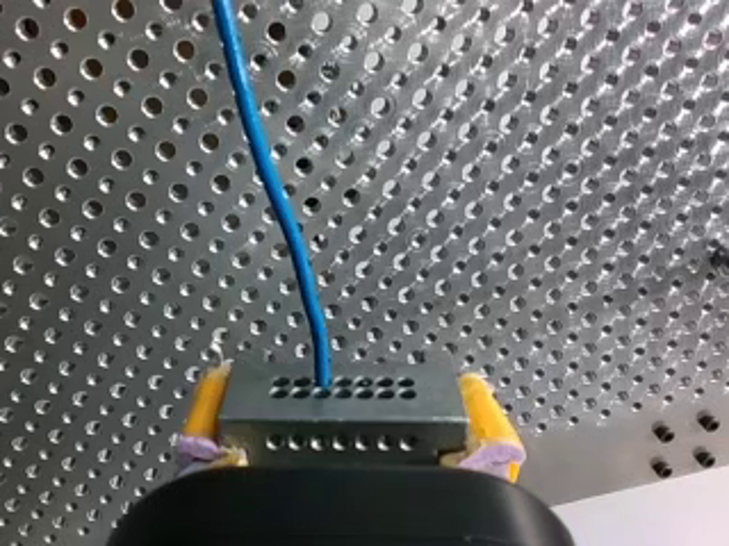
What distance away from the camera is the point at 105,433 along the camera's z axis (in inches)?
14.31

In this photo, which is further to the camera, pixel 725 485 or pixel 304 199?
pixel 725 485

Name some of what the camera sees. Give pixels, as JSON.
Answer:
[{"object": "blue cable", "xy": [276, 194]}, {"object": "grey connector", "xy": [340, 412]}]

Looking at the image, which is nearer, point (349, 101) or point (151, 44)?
point (151, 44)

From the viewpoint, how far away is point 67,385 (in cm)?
34.7

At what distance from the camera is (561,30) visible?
1.027ft

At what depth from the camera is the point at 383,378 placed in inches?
4.75

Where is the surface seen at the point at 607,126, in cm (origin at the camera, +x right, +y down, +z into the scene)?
(11.7, -7.1, 33.9)

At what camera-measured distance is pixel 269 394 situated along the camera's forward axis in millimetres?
116

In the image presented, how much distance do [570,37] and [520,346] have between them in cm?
16.2

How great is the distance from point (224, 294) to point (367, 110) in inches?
4.48

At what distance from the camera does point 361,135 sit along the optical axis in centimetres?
32.2

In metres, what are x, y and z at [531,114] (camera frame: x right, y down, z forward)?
(0.078, -0.074, 0.327)

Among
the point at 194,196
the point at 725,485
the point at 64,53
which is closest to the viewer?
the point at 64,53

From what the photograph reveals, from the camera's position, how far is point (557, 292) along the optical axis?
37.6 cm

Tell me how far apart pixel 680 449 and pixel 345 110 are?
305mm

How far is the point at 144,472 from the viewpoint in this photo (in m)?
0.378

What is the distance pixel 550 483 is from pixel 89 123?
0.336 meters
